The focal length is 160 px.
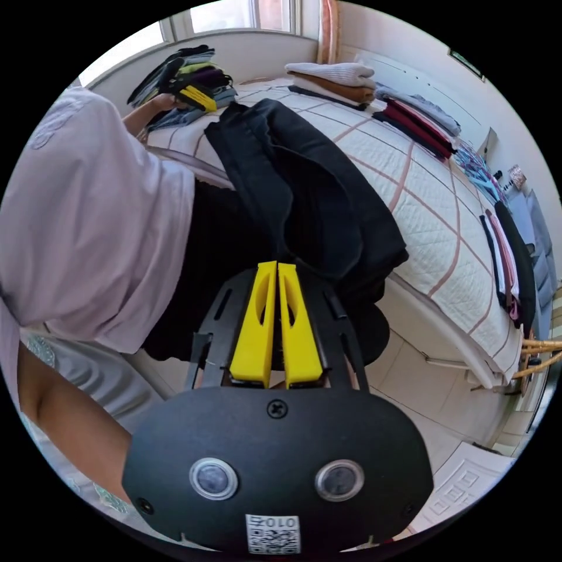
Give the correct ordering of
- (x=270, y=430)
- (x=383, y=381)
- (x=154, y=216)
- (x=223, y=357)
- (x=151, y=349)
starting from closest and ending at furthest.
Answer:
(x=270, y=430)
(x=223, y=357)
(x=154, y=216)
(x=151, y=349)
(x=383, y=381)

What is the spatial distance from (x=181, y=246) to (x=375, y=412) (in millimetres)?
267

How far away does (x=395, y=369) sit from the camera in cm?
66.0

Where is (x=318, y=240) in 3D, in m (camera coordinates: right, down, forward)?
(0.054, -0.065, 0.229)

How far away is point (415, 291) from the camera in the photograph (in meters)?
0.285

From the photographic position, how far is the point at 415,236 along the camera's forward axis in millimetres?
238

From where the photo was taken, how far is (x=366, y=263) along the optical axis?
0.207m

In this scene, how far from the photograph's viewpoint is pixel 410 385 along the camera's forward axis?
2.056 ft

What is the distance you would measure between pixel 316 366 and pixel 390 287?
353mm

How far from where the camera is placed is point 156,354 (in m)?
0.220

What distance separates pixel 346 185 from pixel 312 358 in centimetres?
25.9

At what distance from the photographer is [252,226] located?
9.78 inches

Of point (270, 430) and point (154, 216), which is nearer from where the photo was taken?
point (270, 430)

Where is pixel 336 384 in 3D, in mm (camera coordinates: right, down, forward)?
(22, 39, 56)

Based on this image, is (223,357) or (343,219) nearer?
(223,357)

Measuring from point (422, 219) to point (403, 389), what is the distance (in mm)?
875

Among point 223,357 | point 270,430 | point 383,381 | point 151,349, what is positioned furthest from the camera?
point 383,381

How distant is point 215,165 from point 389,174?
16.80 inches

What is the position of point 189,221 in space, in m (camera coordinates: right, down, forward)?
(-0.142, -0.099, 0.221)

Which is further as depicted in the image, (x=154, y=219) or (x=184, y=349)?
(x=184, y=349)

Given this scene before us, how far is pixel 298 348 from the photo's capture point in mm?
69

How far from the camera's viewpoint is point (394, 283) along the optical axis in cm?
31.0

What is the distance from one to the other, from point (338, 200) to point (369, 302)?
0.547 feet
